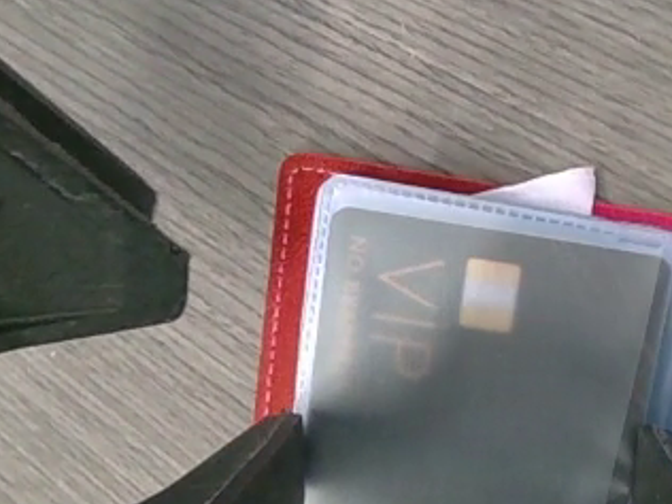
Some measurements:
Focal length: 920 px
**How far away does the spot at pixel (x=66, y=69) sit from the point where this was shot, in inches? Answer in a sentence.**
In this image, the depth of the spot at pixel (x=66, y=69) is roughly 9.0 inches.

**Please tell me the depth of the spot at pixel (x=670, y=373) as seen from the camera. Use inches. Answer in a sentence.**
The spot at pixel (x=670, y=373) is at a depth of 5.3 inches.

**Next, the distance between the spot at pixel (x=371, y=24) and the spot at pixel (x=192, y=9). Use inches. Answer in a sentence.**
Between the spot at pixel (x=371, y=24) and the spot at pixel (x=192, y=9), the distance is 1.8 inches.

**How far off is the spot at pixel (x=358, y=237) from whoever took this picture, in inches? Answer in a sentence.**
Measured from the camera, the spot at pixel (x=358, y=237) is 6.0 inches away.

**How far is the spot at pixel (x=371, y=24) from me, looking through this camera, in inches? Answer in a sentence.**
The spot at pixel (x=371, y=24) appears at a camera distance of 7.0 inches.

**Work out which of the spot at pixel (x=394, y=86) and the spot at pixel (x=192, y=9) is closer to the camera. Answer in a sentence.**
From the camera's viewpoint, the closer of the spot at pixel (x=394, y=86) and the spot at pixel (x=192, y=9) is the spot at pixel (x=394, y=86).

